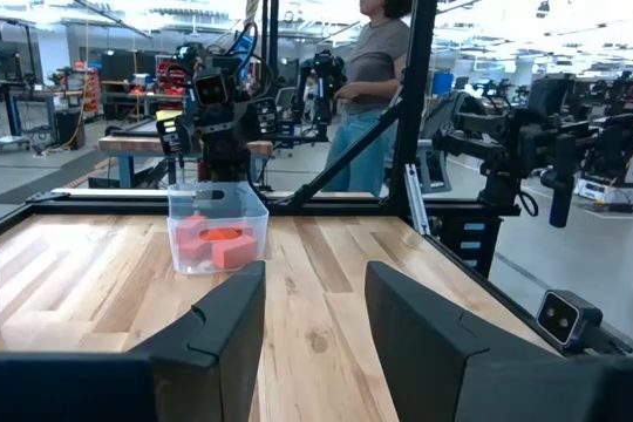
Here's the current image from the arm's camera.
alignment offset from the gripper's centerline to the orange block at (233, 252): 9 centimeters to the left; 18 centimeters down
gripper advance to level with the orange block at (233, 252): 39 centimeters
